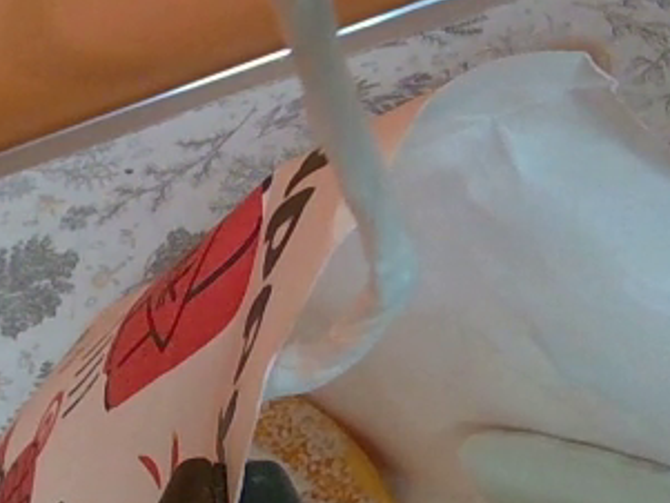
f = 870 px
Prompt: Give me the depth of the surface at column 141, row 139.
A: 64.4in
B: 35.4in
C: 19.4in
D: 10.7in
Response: C: 19.4in

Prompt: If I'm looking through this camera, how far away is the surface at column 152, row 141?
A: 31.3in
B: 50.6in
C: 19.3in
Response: C: 19.3in

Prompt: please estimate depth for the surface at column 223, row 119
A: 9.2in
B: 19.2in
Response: B: 19.2in

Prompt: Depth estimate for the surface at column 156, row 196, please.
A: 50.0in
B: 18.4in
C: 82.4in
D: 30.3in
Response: B: 18.4in

